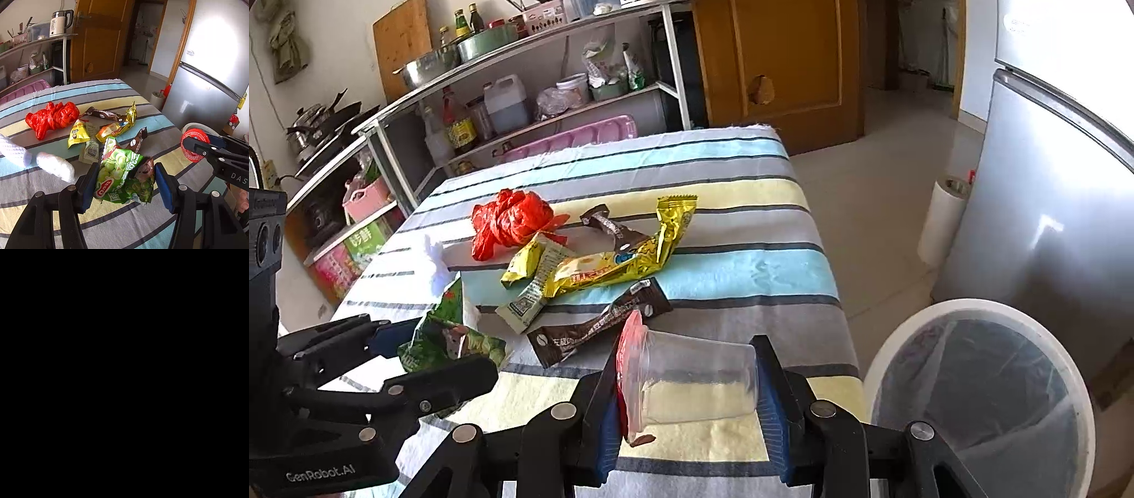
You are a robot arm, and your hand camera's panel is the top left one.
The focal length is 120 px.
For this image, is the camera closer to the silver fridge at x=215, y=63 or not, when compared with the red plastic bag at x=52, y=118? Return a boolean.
false

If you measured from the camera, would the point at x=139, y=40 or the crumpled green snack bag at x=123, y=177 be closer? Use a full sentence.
Comparing how far the point at x=139, y=40 and the crumpled green snack bag at x=123, y=177 are from the camera, the nearer is the crumpled green snack bag at x=123, y=177.

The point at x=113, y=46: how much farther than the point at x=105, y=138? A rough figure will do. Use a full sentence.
Depth-wise, the point at x=113, y=46 exceeds the point at x=105, y=138 by 105 cm.

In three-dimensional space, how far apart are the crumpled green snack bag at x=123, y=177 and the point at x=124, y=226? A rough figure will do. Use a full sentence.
Measured point to point, the crumpled green snack bag at x=123, y=177 and the point at x=124, y=226 are 8 cm apart.

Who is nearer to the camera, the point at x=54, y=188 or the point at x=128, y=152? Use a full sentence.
Of the point at x=54, y=188 and the point at x=128, y=152, the camera is closer to the point at x=128, y=152.

